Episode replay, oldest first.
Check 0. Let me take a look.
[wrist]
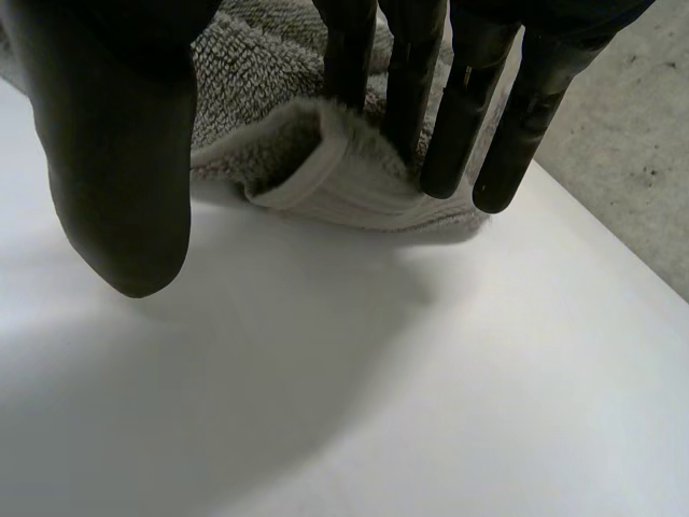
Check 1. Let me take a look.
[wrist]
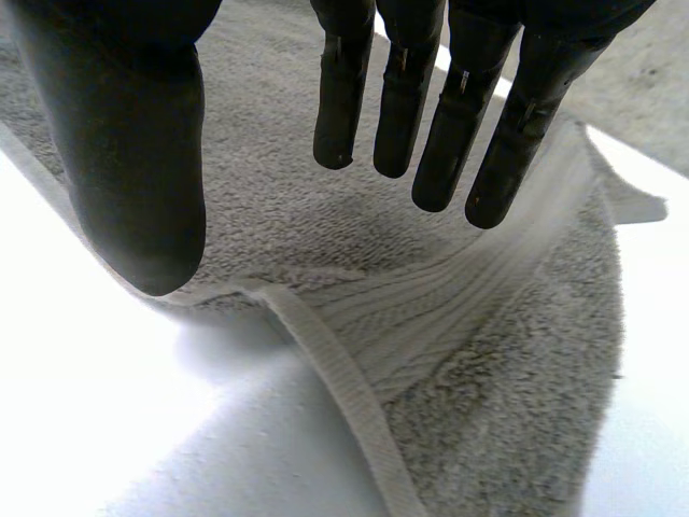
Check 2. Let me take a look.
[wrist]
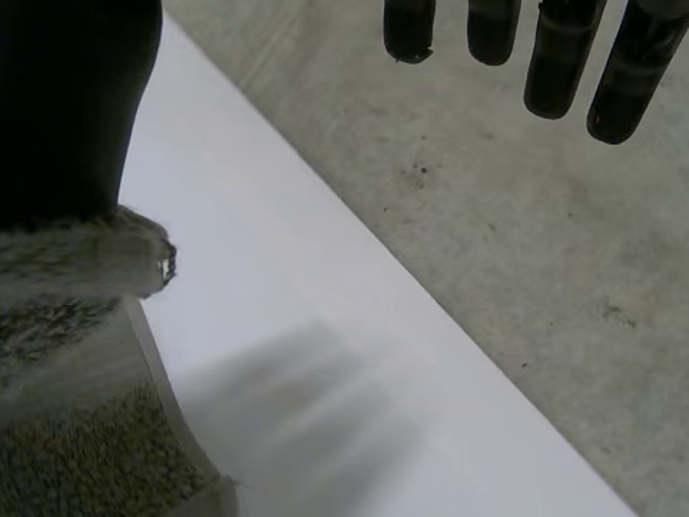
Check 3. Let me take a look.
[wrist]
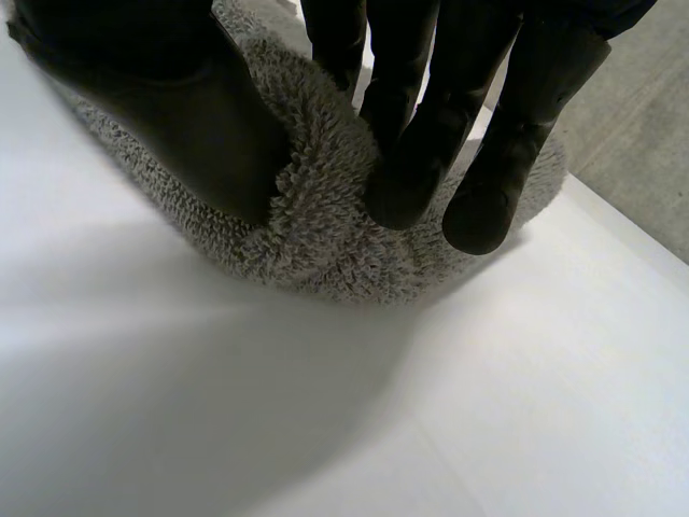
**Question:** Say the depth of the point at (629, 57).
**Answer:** 524mm

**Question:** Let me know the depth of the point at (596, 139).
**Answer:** 557mm

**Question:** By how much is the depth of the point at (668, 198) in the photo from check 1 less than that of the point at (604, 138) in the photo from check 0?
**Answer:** 112mm

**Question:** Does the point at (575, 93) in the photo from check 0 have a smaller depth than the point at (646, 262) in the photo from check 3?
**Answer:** no

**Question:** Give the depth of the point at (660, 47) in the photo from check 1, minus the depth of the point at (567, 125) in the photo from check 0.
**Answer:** -76mm

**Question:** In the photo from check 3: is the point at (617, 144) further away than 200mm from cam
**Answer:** yes

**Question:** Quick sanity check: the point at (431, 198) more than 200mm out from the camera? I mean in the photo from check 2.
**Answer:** yes

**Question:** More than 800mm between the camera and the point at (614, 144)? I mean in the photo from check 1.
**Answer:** no

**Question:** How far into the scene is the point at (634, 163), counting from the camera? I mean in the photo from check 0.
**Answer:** 502mm

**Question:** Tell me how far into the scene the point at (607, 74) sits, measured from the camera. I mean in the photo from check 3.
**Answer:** 541mm

